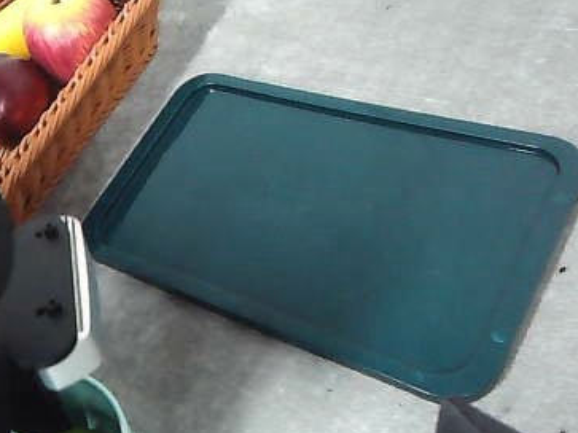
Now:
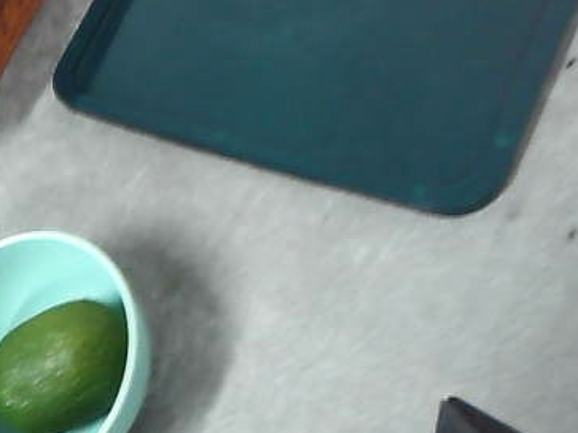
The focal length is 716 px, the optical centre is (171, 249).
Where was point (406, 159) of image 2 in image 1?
[407, 344]
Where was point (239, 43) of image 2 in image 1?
[256, 215]
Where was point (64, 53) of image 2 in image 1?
[94, 206]
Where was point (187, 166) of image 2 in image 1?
[199, 325]
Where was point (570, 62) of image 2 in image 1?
[562, 269]
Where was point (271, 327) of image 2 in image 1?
out of view
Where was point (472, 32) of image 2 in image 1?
[471, 231]
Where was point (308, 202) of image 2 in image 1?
[312, 374]
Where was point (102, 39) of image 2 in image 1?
[130, 196]
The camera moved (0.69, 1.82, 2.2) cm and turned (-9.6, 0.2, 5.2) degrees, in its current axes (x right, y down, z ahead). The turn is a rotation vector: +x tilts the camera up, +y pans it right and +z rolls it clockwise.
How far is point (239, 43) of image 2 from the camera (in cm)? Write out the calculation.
Same point in image 1: (256, 215)
Lens distortion: small
Without the rotation = (256, 215) rotated by (9.6, -0.2, -5.2) degrees = (246, 85)
Parallax in y = 85 - 43 = 42 px
Pixels from centre = 85 - 249 = -164 px
Depth = (focal length * move down - pixels from centre * move ahead) / parallax = (716 * 1.82 - (-164) * 2.2) / 42 = (1303.12 - (-360.8)) / 42 = 1663.92 / 42 = 39.6 cm
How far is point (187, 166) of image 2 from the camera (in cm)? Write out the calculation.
Same point in image 1: (199, 325)
Lens distortion: small
Without the rotation = (199, 325) rotated by (9.6, -0.2, -5.2) degrees = (198, 202)
Parallax in y = 202 - 166 = 36 px
Pixels from centre = 202 - 249 = -47 px
Depth = (focal length * move down - pixels from centre * move ahead) / parallax = (716 * 1.82 - (-47) * 2.2) / 36 = (1303.12 - (-103.4)) / 36 = 1406.52 / 36 = 39.1 cm
